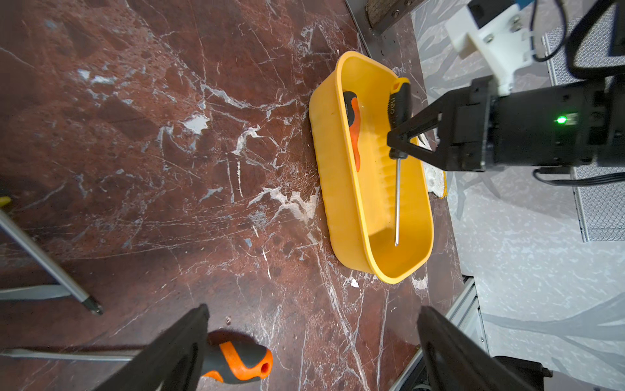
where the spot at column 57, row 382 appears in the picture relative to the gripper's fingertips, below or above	below
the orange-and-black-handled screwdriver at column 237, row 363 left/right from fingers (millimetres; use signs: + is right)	-53
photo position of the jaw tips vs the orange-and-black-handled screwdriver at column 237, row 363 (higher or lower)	higher
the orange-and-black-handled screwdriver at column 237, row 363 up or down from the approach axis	down
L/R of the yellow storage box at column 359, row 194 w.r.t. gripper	right
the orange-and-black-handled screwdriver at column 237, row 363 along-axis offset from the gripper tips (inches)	1
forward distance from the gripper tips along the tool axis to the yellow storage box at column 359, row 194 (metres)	0.13
